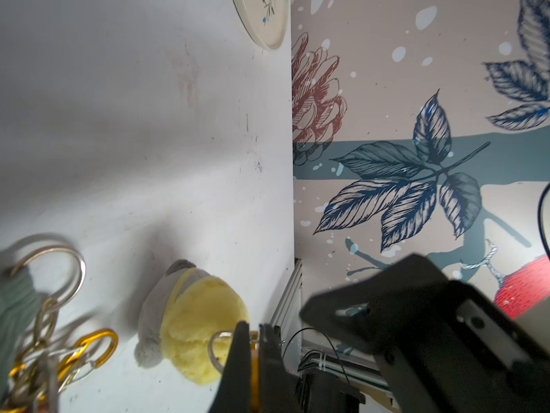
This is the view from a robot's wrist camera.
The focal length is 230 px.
* **camera-to-point (45, 184) distance (inches):** 4
* **camera-to-point (93, 192) distance (inches):** 5
* **camera-to-point (430, 124) distance (inches):** 19
* **camera-to-point (25, 257) distance (inches):** 4
* **camera-to-point (252, 177) distance (inches):** 13
